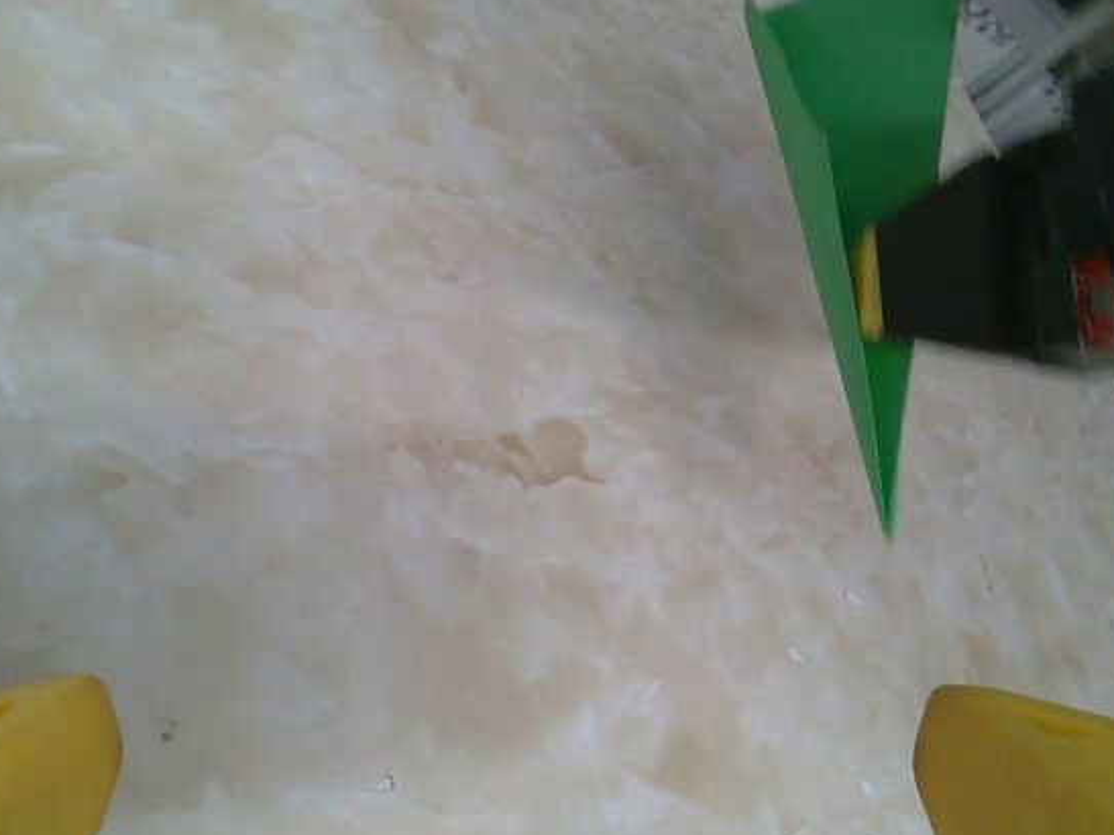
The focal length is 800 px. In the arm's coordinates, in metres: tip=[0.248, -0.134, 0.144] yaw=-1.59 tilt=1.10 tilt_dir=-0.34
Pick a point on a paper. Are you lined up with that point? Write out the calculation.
Paper: pixel (856, 56)
Going straight down, the gripper lands at: (219, 820)
Error right in the picture ~ 0.134 m
Error up in the picture ~ 0.232 m
Picture right, in the arm's axes = (cos(yaw), sin(yaw)) = (cos(-1.59), sin(-1.59)) = (-0.019, -1.000)
Picture up, in the arm's axes = (-sin(yaw), cos(yaw)) = (1.000, -0.019)
Move = error right * picture right + error up * picture up = 0.134 * (-0.019, -1.000) + 0.232 * (1.000, -0.019) = (0.229, -0.138) m
New position = tip + move = (0.248, -0.134) + (0.229, -0.138) = (0.477, -0.272) m
Distance to move = sqrt(0.229**2 + (-0.138)**2) = 0.267 m
Lined up (within 0.02 m)? 0.267 >= 0.02, so no
